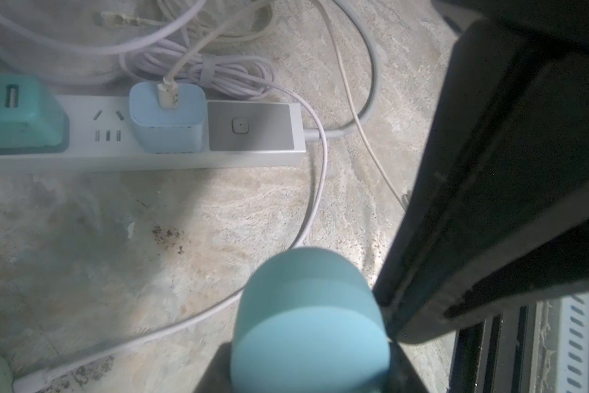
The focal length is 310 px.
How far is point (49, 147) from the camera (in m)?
0.204
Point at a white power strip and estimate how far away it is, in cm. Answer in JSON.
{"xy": [84, 153], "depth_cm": 21.0}
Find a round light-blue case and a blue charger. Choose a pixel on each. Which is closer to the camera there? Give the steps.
Round light-blue case: pixel (310, 346), depth ≈ 7.4 cm
Blue charger: pixel (166, 119), depth ≈ 18.9 cm
Comparison: 7.4 < 18.9
Closer: round light-blue case
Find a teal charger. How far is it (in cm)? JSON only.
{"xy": [2, 110], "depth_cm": 16.1}
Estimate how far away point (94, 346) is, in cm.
20.6
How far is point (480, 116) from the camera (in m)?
0.073
